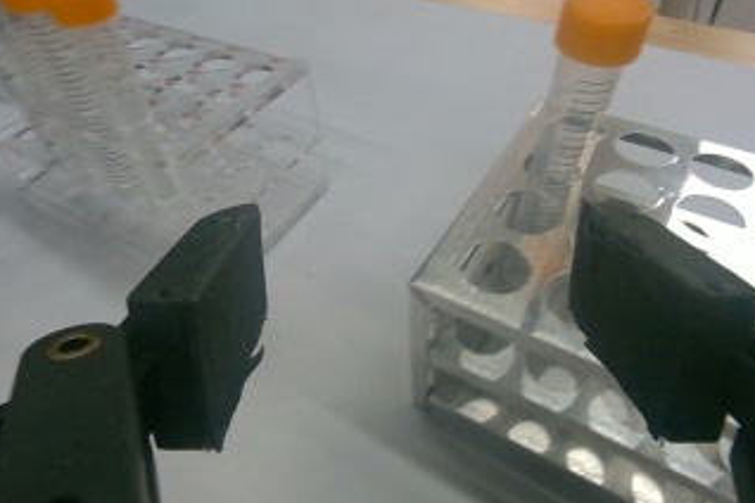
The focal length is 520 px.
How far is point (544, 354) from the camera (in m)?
0.125
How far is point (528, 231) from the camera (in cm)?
14.6
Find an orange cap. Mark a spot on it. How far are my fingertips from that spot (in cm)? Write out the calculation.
Where the fingertips would meet: at (422, 274), depth: about 11.2 cm
Orange cap: at (606, 13), depth: about 12.0 cm
Forward = object depth - fingertip depth = 12.0 - 11.2 = 0.8 cm
Right of the fingertips: about 4.4 cm
Down from the fingertips: about -6.1 cm
Total distance = sqrt(forward^2 + right^2 + down^2) = sqrt(0.8^2 + 4.4^2 + (-6.1)^2) = 7.6 cm
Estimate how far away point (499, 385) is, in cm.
14.9
